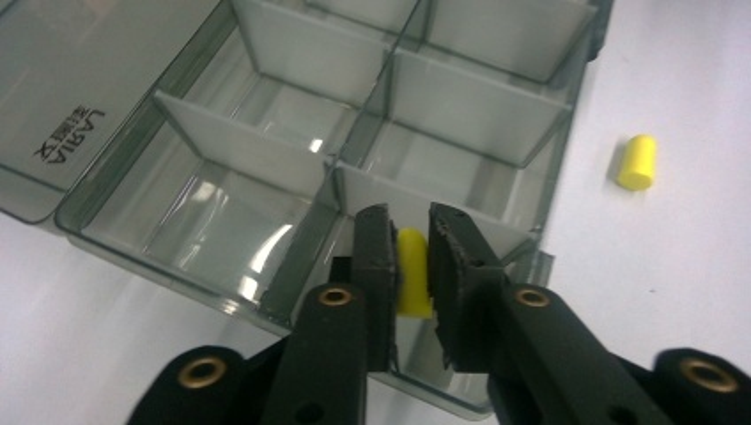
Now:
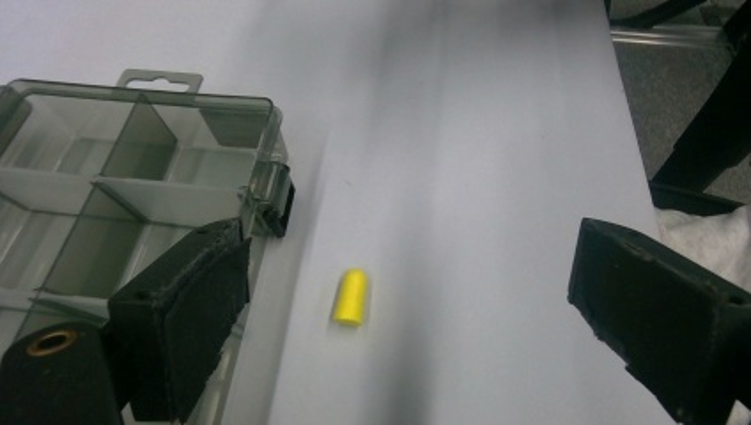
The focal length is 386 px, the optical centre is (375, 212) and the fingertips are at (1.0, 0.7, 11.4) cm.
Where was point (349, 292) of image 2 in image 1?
[642, 152]
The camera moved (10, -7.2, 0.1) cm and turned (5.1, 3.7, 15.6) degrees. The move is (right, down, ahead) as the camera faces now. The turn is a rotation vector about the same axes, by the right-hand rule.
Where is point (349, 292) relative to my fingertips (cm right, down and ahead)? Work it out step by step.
Same point in image 1: (642, 152)
Lens distortion: small
Corrected for the turn = (642, 152) rotated by (-5.1, -3.7, -15.6) degrees = (583, 126)
Disparity in x = 583 - 349 = 234 px
Pixels from centre = 583 - 375 = 208 px
Depth = (focal length × move right - pixels from centre × move ahead) / disparity = (386 × 10 - 208 × 0.1) / 234 = (3860 - 20.8) / 234 = 3839.2 / 234 = 16.4 cm
Right of the camera = (x - centre x) × depth / focal length = (349 - 375) × 16.4 / 386 = -1.1 cm
Down from the camera = (y - centre y) × depth / focal length = (292 - 212) × 16.4 / 386 = 3.4 cm
Offset = (right, down, depth) - fingertips = (-1.1, 3.4, 16.4) - (1.0, 0.7, 11.4) = (-2.1, 2.7, 5.0) cm
If I closed now, would that point be between the fingertips? no
